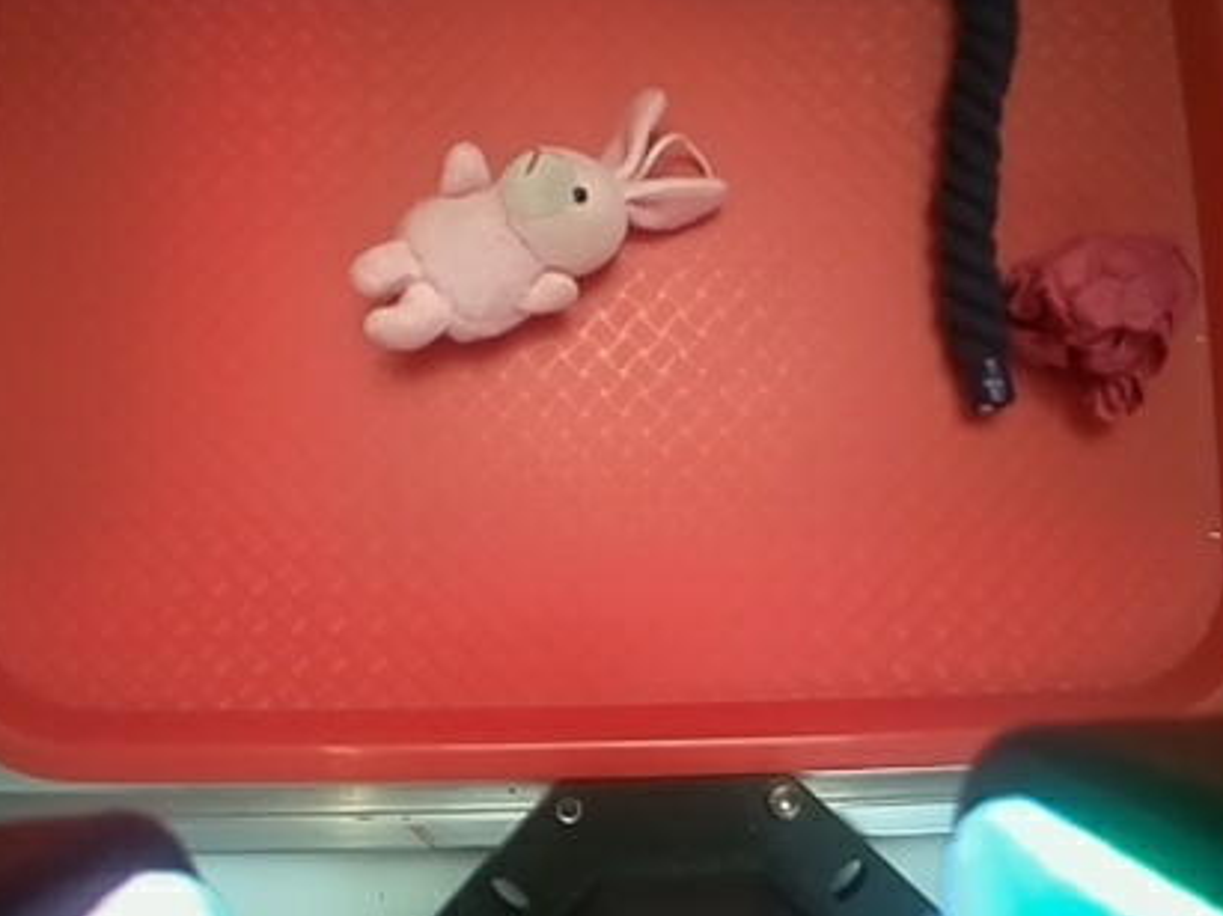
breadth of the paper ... 4.8 centimeters
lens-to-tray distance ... 29.0 centimeters
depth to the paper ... 26.0 centimeters
